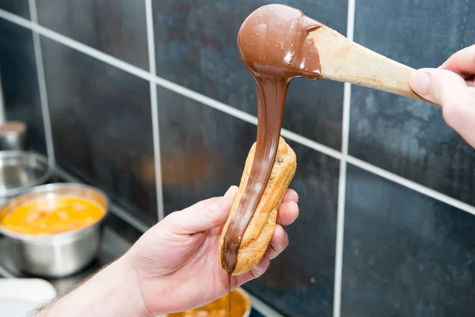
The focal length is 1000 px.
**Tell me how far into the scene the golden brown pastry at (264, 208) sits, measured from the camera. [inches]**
38.4 inches.

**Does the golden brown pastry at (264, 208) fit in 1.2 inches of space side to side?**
No.

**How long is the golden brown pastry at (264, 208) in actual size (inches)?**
5.4 inches.

